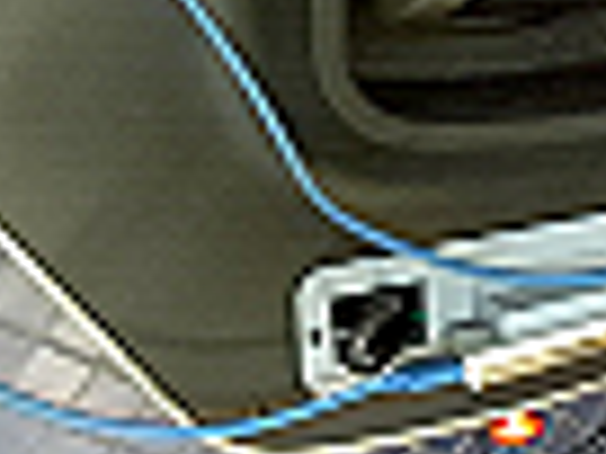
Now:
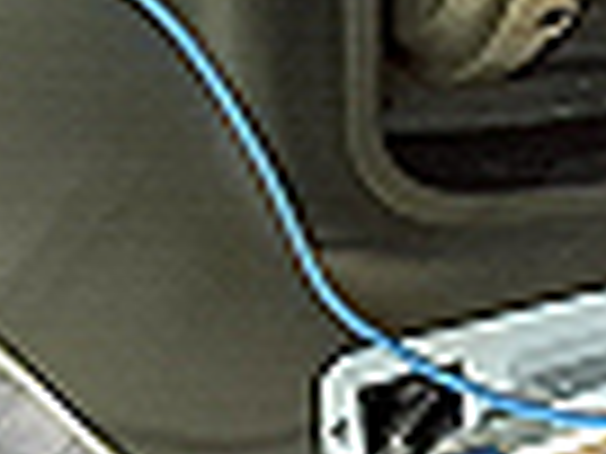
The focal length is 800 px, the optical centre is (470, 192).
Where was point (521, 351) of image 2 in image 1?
[480, 274]
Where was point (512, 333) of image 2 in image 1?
[471, 257]
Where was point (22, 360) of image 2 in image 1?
[37, 255]
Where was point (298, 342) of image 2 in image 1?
[277, 254]
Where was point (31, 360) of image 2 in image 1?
[45, 255]
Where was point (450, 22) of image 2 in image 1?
out of view
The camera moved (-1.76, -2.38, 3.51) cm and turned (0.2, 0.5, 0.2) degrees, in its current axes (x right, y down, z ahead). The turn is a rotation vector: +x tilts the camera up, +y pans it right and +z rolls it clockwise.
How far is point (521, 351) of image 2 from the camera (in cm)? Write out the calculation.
Same point in image 1: (480, 274)
Lens distortion: small
Without the rotation = (480, 274) rotated by (-0.2, -0.5, -0.2) degrees = (473, 277)
Parallax in y = 277 - 351 = -74 px
Pixels from centre = 277 - 192 = 85 px
Depth = (focal length · move down - pixels from centre · move ahead) / parallax = (800 · (-2.38) - 85 · 3.51) / (-74) = (-1904 - 298.35) / (-74) = -2202.35 / (-74) = 29.8 cm
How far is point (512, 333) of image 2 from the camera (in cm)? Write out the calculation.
Same point in image 1: (471, 257)
Lens distortion: small
Without the rotation = (471, 257) rotated by (-0.2, -0.5, -0.2) degrees = (464, 260)
Parallax in y = 260 - 333 = -73 px
Pixels from centre = 260 - 192 = 68 px
Depth = (focal length · move down - pixels from centre · move ahead) / parallax = (800 · (-2.38) - 68 · 3.51) / (-73) = (-1904 - 238.68) / (-73) = -2142.68 / (-73) = 29.4 cm
